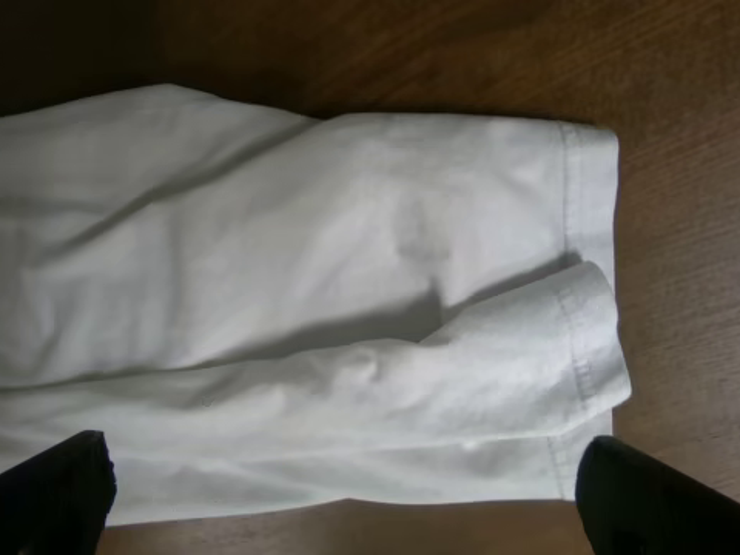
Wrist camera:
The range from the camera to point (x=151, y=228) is 10.7 inches.
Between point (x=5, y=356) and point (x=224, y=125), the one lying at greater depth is point (x=5, y=356).
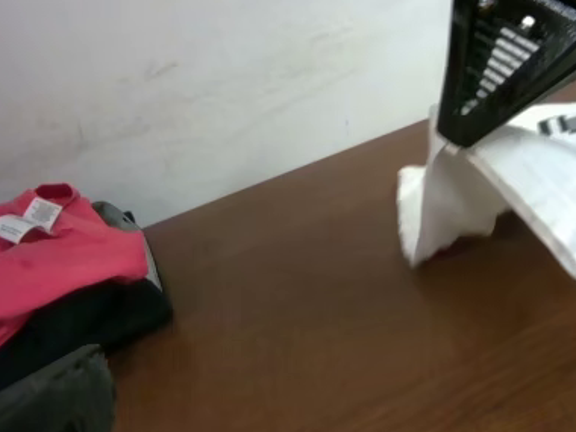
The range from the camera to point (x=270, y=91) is 23.5 inches.
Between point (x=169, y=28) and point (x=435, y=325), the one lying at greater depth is point (x=169, y=28).
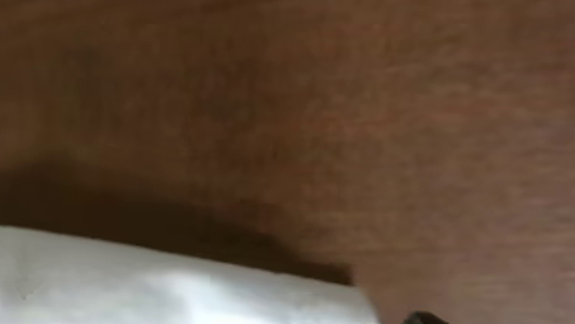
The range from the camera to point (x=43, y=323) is 5.5 inches.
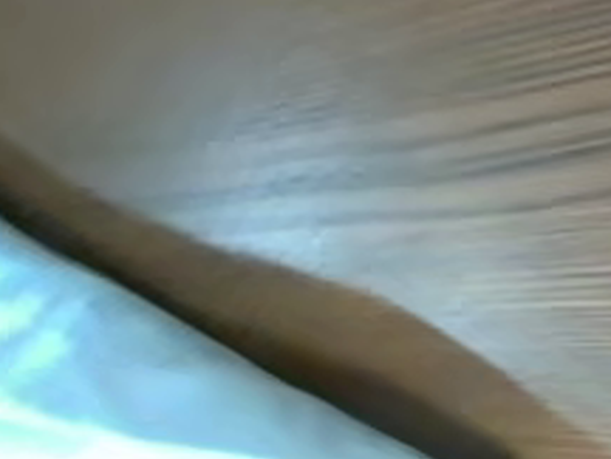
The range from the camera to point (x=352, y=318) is 10.6 inches.
